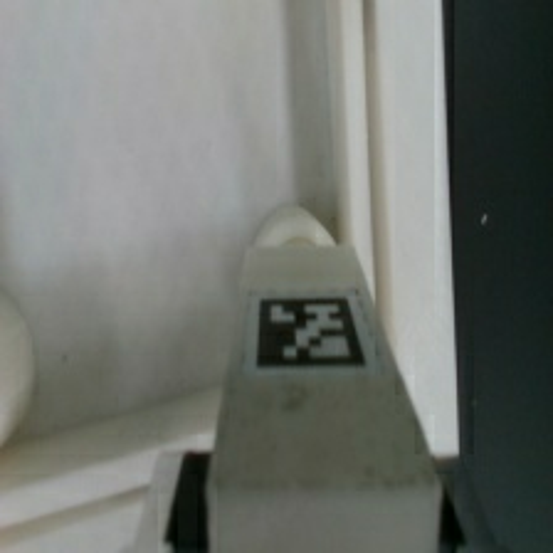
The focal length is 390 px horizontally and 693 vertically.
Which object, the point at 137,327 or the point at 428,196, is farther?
the point at 137,327

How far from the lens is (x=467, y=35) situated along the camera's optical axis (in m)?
0.150

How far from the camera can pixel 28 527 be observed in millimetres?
128

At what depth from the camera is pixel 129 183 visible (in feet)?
0.469

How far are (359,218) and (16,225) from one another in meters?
0.122

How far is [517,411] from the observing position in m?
0.169

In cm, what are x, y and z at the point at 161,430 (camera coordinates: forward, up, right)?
(13.2, -3.0, -4.0)

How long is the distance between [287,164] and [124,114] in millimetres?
60

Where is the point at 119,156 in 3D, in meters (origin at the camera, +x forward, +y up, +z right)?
(0.142, 0.024, -0.058)

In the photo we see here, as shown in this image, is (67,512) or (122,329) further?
(122,329)

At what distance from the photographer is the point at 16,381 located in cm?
13.7

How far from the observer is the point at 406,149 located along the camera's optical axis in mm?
124

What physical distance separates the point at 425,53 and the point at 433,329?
0.051 m

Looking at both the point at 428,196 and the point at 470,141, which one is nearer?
the point at 428,196

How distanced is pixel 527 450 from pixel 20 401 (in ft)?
0.669

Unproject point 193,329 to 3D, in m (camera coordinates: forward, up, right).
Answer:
(0.150, -0.012, -0.033)

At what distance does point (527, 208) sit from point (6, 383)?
19.8 centimetres

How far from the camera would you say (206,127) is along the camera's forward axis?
14.3 centimetres

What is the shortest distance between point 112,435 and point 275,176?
0.259 feet

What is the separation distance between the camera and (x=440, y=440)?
0.136 metres

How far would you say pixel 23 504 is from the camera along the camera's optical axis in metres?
0.127
